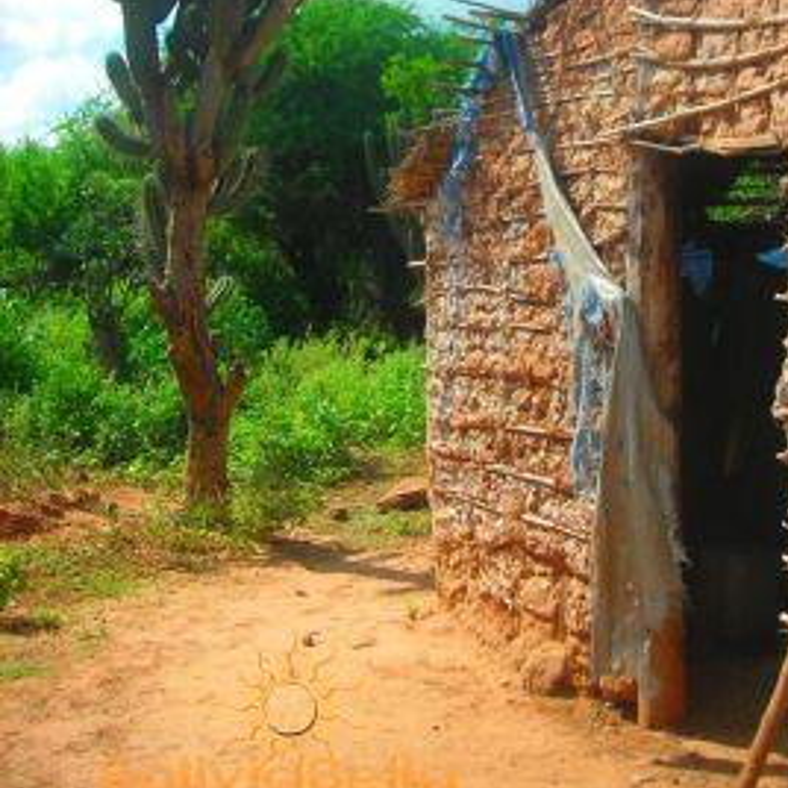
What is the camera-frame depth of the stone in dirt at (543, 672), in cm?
606.6
